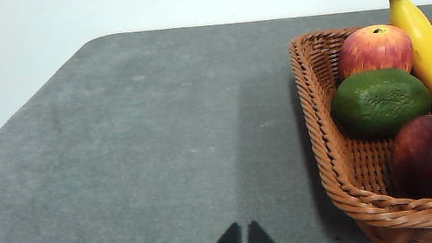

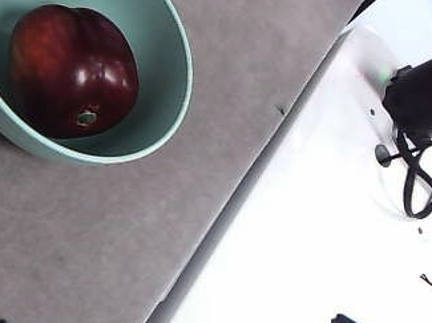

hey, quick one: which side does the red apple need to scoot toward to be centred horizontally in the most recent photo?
right
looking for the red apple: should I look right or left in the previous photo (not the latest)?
right
